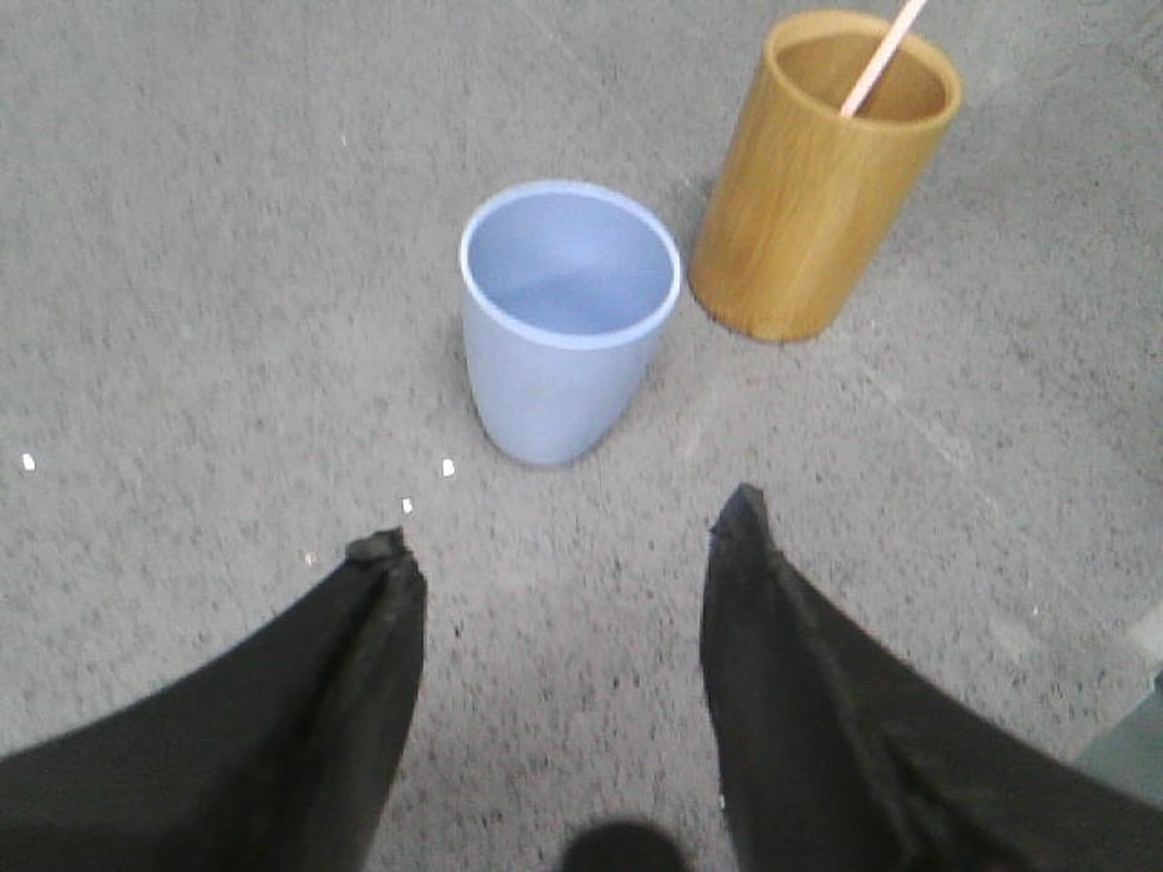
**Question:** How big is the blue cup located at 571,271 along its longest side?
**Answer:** It's about 0.108 metres long.

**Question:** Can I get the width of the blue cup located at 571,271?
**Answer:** That'd be about 0.071 metres.

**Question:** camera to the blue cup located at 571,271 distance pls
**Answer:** Somewhere near 0.362 metres.

